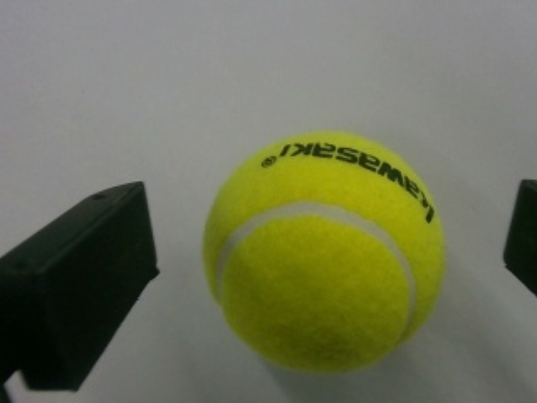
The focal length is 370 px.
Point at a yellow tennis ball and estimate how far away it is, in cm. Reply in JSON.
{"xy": [326, 252], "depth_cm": 7.8}
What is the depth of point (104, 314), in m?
0.070
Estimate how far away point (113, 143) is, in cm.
16.6
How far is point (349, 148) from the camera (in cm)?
9.0
